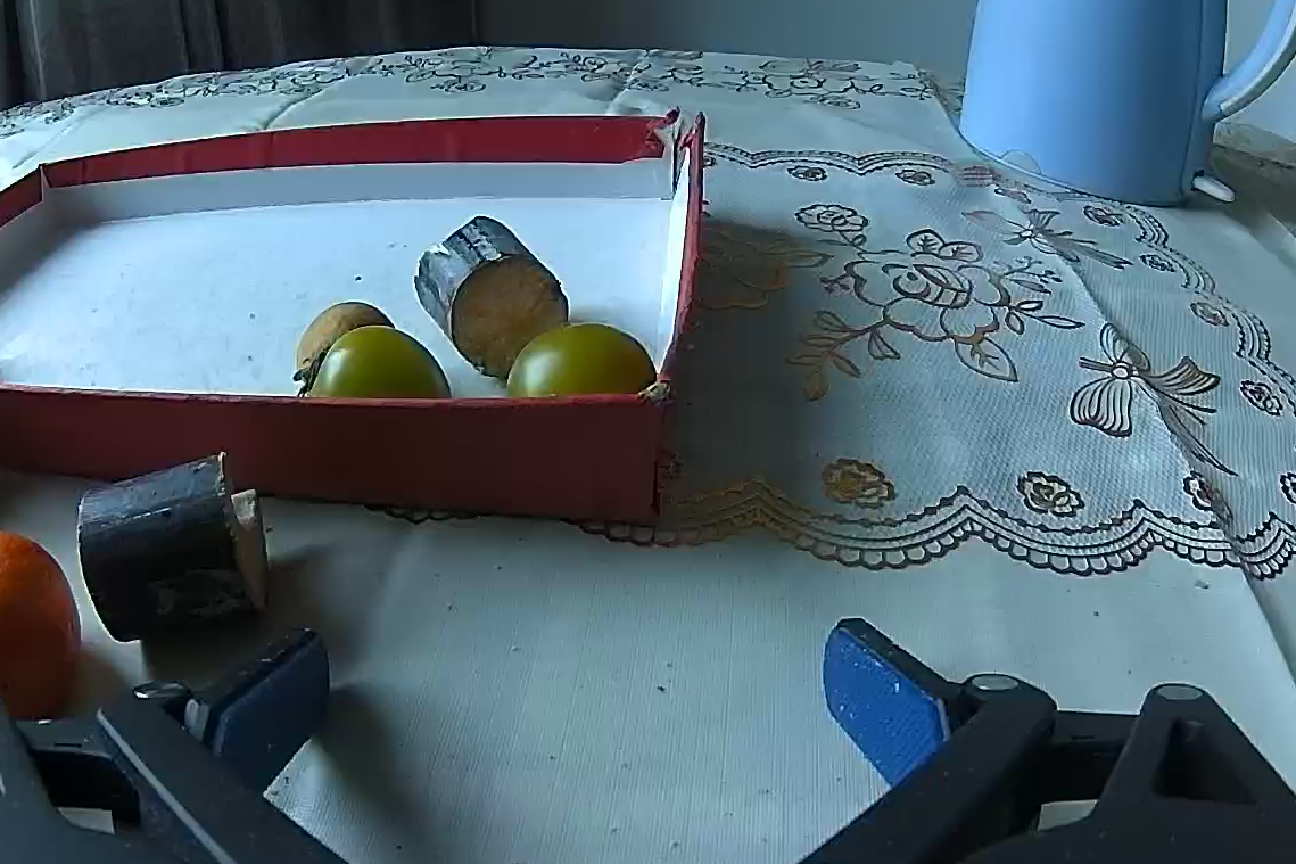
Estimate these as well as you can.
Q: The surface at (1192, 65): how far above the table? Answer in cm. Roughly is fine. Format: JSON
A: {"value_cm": 8}
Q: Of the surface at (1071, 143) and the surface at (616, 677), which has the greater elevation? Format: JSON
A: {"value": "surface at (1071, 143)"}
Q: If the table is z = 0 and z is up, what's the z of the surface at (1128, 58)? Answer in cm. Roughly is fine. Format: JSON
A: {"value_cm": 7}
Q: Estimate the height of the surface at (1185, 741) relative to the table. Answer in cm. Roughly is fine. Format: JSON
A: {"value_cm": 6}
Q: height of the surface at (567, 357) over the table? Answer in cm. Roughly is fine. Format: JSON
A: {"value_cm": 3}
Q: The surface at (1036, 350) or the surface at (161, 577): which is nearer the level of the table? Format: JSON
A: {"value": "surface at (1036, 350)"}
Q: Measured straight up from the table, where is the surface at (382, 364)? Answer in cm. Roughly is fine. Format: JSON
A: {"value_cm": 3}
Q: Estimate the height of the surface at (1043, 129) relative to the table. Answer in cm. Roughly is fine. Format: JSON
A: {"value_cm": 2}
